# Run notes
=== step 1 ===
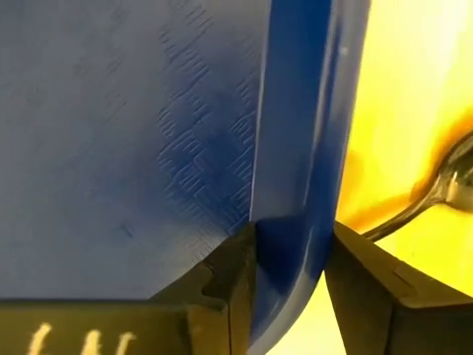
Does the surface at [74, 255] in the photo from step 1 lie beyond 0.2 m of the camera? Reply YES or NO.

NO

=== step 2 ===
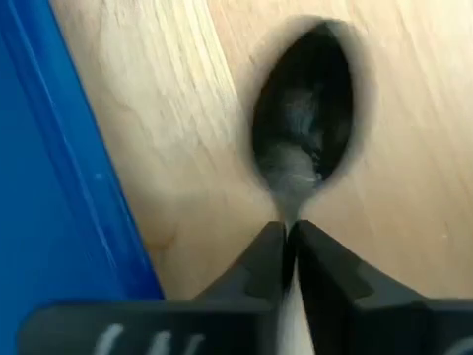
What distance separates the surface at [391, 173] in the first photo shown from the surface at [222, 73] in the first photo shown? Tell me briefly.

Estimated: 0.06 m.

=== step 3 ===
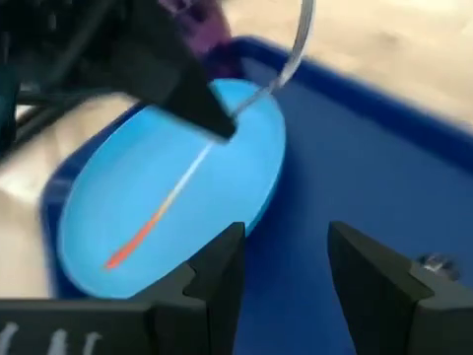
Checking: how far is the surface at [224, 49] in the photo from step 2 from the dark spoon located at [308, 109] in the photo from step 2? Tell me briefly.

Just about 0.03 m.

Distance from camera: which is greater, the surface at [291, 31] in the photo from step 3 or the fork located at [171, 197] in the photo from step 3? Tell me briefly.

The surface at [291, 31] in the photo from step 3 lies farther out.

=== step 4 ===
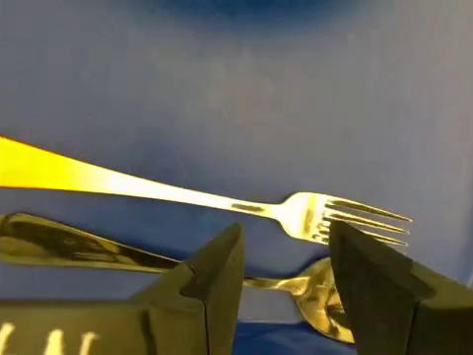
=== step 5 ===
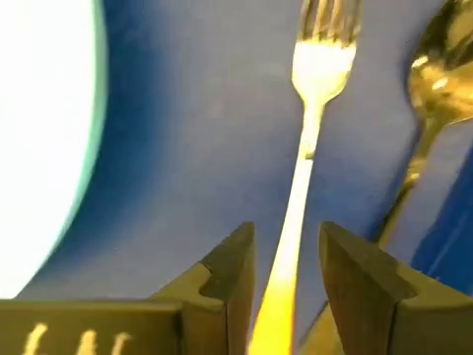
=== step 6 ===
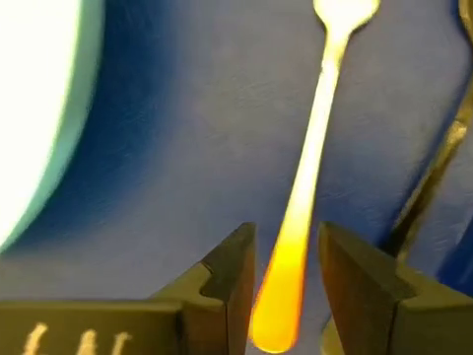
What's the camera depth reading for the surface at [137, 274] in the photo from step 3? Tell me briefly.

Maybe 0.29 m.

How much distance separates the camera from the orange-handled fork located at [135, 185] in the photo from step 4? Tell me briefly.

0.13 m from the camera.

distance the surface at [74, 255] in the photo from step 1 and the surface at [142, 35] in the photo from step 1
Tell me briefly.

Around 0.08 m, point to point.

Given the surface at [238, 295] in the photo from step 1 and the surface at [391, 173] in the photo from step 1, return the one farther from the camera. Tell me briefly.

I think the surface at [391, 173] in the photo from step 1.

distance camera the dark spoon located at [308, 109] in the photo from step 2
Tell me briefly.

Somewhere near 0.08 m.

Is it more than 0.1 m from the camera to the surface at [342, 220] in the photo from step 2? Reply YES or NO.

NO

